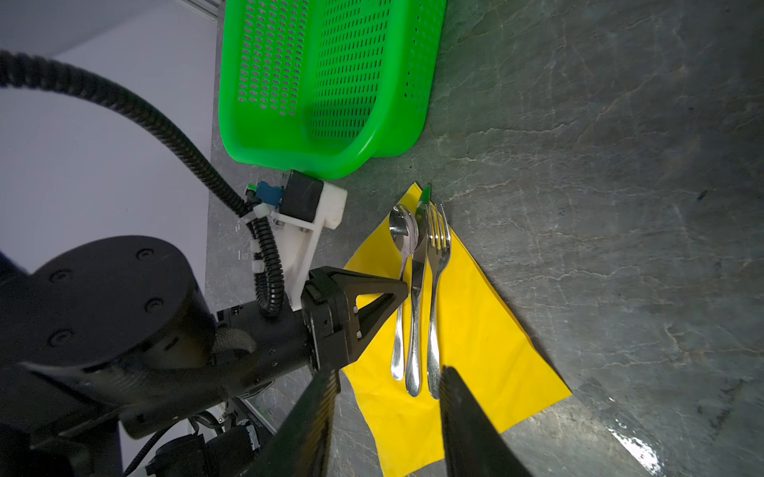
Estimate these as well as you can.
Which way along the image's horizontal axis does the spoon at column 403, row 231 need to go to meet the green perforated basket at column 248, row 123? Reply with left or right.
Left.

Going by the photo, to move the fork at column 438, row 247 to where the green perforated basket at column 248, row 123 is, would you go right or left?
Left.

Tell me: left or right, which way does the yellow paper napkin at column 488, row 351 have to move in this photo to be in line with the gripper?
Left.

